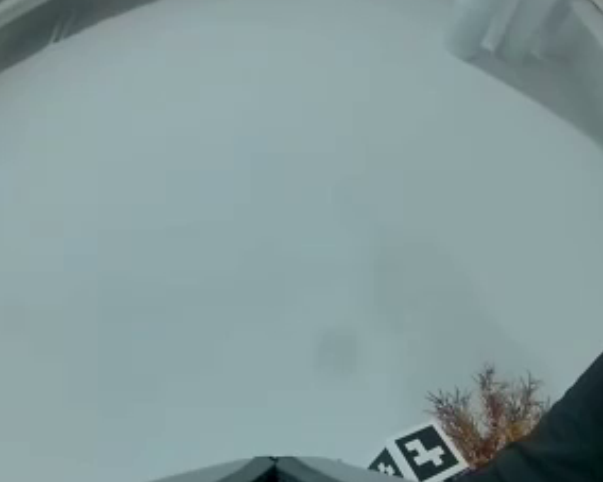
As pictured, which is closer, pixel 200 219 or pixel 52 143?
pixel 200 219

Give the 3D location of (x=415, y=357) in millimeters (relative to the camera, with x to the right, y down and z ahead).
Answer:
(265, 259, 685)

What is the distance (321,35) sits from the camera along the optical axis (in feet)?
3.602

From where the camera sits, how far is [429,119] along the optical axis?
940 millimetres

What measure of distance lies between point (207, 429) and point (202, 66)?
3.748ft

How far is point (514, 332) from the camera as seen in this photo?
2.295 ft

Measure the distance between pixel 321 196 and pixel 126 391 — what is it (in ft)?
2.325

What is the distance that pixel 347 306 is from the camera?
0.734 m

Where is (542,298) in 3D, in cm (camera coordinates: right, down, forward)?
(62.7, 12.4, 73.1)

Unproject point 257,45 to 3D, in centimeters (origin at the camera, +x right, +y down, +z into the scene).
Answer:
(-14.1, -70.2, 108.7)

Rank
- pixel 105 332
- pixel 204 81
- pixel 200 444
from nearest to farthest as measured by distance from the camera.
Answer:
pixel 200 444 < pixel 105 332 < pixel 204 81

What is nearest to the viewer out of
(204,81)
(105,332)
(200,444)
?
(200,444)

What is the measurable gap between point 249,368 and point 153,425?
282mm

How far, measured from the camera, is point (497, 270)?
0.760 m

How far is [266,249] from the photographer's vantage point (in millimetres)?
793

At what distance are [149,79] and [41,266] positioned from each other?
74.6cm

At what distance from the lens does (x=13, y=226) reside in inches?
33.99

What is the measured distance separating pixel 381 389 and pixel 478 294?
337mm

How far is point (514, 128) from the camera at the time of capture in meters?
0.936

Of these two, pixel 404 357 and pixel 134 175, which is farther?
pixel 134 175

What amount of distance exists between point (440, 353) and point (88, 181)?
1119 millimetres

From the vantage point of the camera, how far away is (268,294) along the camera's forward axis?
750 mm

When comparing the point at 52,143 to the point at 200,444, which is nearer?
the point at 200,444
